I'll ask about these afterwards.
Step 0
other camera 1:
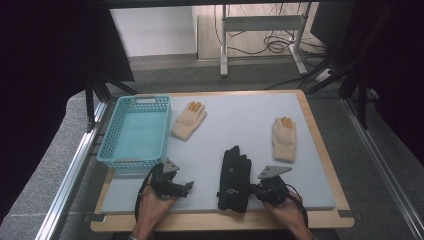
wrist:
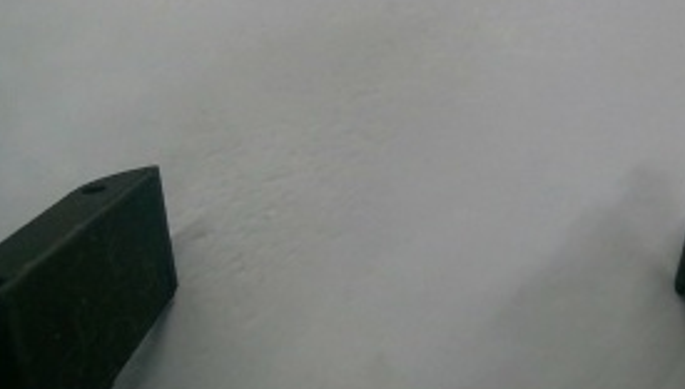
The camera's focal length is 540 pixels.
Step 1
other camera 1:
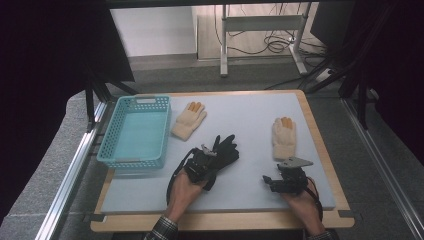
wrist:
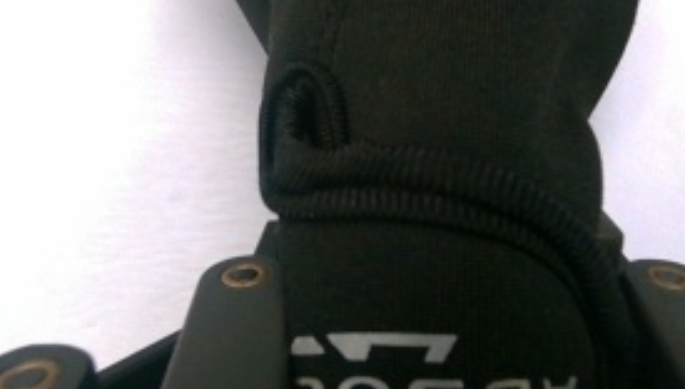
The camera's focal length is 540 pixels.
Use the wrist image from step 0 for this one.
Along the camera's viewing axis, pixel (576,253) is 99 millimeters out.
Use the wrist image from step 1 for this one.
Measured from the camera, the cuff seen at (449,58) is 73 millimeters away.
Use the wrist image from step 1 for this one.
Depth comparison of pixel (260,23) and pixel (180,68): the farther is pixel (180,68).
